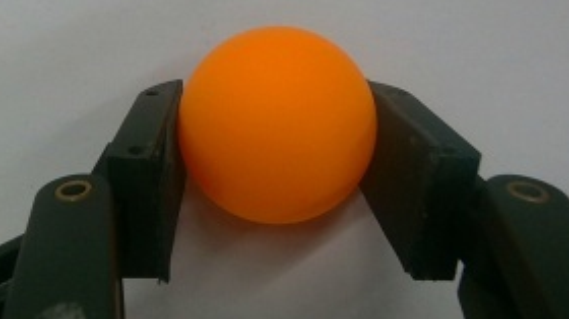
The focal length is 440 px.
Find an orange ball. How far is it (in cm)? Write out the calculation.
Location: (277, 104)
Opposite edges: (177, 124), (374, 124)
Size in pixels = 374 − 177 = 197 px
Actual size ≈ 3.9 cm
Depth = focal length × actual size ÷ size in pixels = 440 × 3.9 ÷ 197 = 8.7 cm
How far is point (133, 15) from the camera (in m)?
0.132
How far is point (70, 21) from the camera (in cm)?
13.1
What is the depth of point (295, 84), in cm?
8.1
